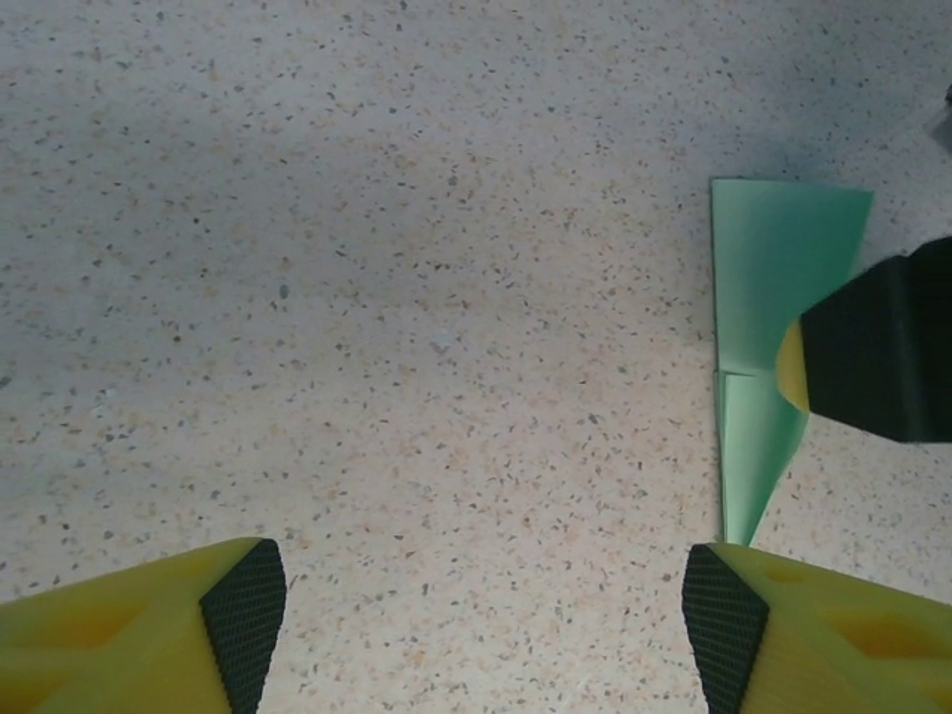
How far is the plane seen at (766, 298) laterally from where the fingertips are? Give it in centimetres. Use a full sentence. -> Lining my fingers up with the plane seen at (766, 298) takes a sideways move of 13.8 cm to the right.
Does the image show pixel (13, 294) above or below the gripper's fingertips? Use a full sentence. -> In the image, pixel (13, 294) is above the gripper's fingertips.
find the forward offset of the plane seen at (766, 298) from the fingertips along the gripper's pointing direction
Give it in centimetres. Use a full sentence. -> Along the gripper's pointing direction, the plane seen at (766, 298) lies ahead of the fingertips by 20.0 cm.
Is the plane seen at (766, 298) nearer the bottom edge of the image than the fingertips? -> No.
